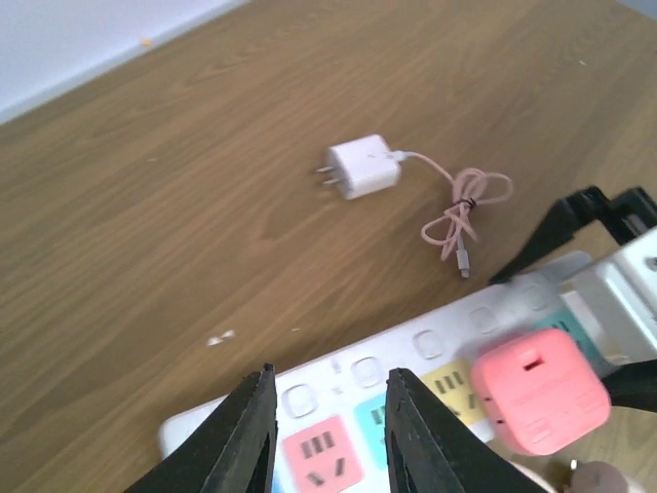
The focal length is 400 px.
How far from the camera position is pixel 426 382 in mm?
232

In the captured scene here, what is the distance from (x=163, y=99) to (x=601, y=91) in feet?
1.456

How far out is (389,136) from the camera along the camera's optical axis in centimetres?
36.2

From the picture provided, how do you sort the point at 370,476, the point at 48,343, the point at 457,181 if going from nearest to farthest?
the point at 370,476
the point at 48,343
the point at 457,181

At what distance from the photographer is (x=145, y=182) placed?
0.313m

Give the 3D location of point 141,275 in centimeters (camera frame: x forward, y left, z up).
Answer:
(27.6, 12.8, -1.7)

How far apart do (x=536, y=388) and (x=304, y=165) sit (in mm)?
230

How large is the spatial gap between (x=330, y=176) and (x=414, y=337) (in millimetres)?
154

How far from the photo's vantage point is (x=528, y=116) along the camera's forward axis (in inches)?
15.51

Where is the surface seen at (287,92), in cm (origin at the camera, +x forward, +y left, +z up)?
(37.5, 3.6, 14.7)

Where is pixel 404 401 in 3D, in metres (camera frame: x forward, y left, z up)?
(0.084, -0.016, -0.031)

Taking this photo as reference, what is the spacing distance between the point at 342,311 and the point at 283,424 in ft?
0.293

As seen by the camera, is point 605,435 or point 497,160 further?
point 497,160

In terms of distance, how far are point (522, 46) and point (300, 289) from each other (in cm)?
38.8

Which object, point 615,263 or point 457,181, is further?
point 457,181

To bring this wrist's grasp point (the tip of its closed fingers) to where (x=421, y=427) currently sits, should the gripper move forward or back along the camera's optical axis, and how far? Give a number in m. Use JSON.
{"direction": "back", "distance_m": 0.024}

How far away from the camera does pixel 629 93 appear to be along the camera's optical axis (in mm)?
428

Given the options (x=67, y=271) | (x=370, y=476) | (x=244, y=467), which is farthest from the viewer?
(x=67, y=271)

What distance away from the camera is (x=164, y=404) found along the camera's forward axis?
0.240m

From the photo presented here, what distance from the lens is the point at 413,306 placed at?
0.939 ft

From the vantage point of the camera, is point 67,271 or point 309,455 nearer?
point 309,455

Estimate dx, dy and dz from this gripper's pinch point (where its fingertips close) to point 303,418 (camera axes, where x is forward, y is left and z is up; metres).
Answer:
(0.121, 0.013, -0.056)

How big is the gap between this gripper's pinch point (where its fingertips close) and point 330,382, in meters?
0.137

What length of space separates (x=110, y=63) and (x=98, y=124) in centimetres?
8.3

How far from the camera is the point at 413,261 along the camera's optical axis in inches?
11.95

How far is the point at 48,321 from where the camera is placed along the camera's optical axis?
0.255 metres

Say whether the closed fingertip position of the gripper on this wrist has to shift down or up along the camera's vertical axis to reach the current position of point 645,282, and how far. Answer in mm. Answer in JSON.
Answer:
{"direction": "up", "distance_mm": 22}
